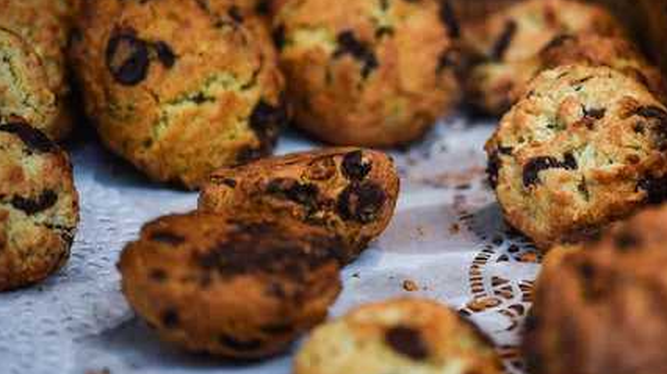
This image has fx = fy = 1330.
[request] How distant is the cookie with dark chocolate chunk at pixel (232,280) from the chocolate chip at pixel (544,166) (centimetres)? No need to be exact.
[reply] 13 cm.
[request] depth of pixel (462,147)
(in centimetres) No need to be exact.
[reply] 62 cm.
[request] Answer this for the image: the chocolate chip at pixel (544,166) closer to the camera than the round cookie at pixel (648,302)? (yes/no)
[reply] No.
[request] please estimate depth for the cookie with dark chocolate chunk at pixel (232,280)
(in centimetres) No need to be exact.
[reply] 41 cm.
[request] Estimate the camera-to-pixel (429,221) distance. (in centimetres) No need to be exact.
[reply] 53 cm.
